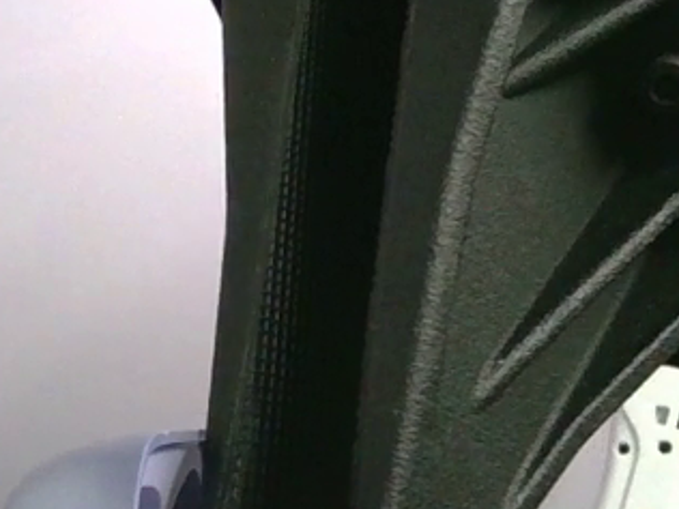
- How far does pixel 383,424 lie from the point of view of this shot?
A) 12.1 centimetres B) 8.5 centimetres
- B
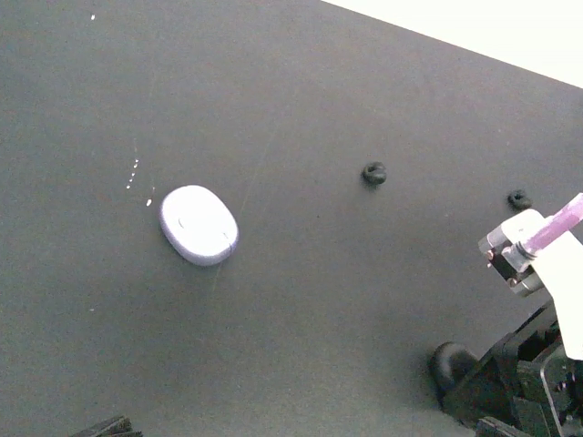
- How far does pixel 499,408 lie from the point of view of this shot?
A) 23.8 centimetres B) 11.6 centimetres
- A
